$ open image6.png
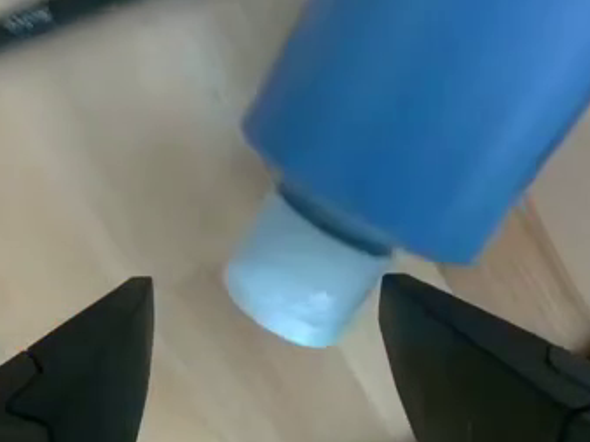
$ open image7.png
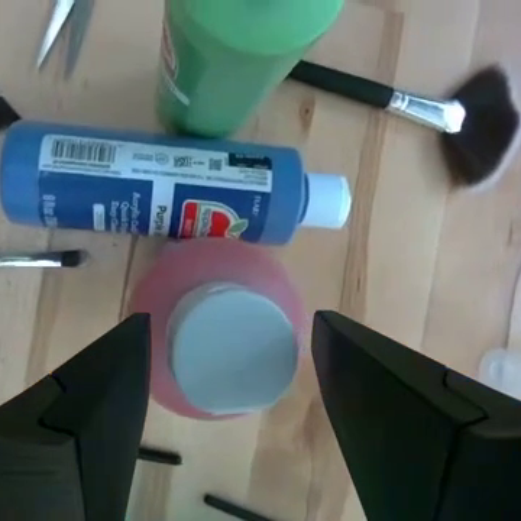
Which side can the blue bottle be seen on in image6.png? right
